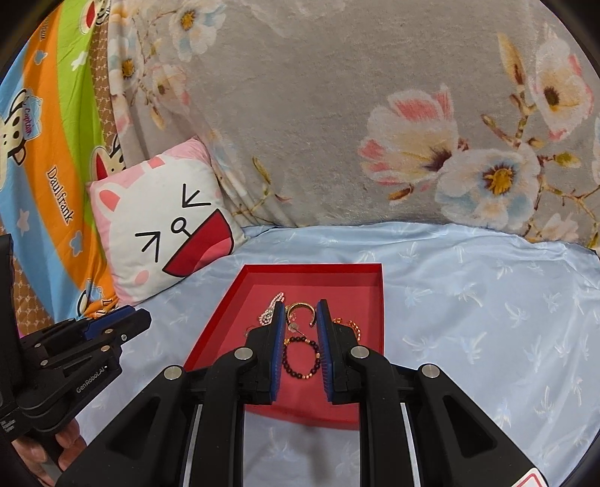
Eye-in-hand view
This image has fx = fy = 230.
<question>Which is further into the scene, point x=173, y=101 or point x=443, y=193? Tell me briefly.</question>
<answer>Farther: point x=173, y=101</answer>
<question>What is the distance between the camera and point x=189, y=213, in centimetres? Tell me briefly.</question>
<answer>47.0 cm from the camera.</answer>
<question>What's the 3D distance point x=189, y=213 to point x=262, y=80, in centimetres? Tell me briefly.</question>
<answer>Roughly 31.8 cm in a straight line.</answer>
